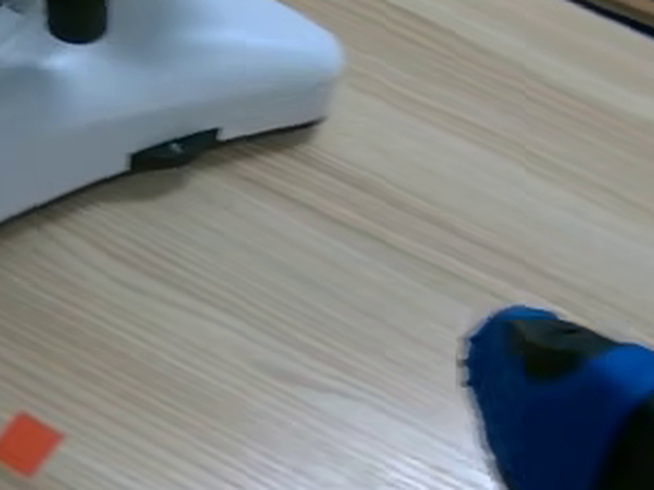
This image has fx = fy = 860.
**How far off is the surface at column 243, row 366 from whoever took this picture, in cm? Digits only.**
32.9

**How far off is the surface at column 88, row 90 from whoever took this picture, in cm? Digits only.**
31.7

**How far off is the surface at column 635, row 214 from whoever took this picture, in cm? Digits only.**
43.5

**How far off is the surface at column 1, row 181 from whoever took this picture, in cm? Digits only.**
30.4

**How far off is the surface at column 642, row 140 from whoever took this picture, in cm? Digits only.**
47.0

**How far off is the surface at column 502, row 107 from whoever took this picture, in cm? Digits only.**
45.8

